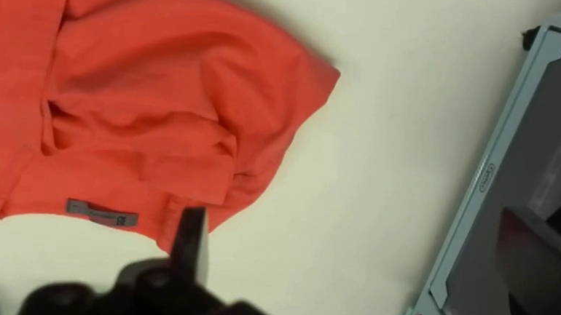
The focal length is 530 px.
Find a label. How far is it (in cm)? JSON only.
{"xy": [102, 214], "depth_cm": 50.2}
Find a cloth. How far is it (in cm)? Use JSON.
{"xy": [119, 68], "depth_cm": 41.2}
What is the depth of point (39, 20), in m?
0.399
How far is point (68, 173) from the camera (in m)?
0.490
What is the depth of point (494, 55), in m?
0.456
